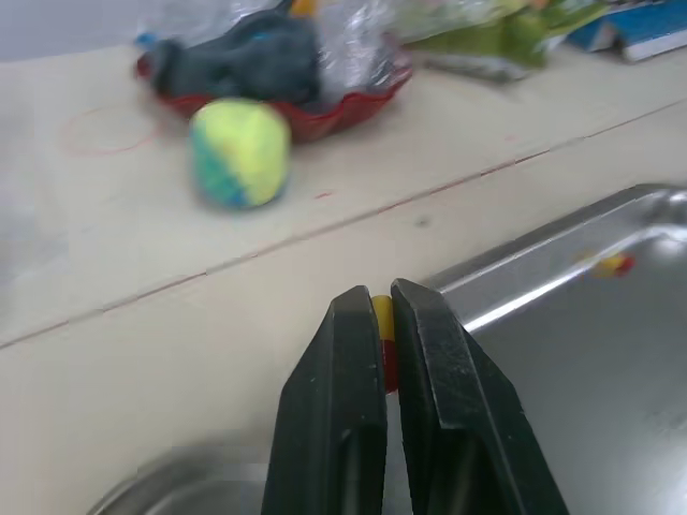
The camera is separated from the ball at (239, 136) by 25.0 cm.
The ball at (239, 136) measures 5.8 cm across.
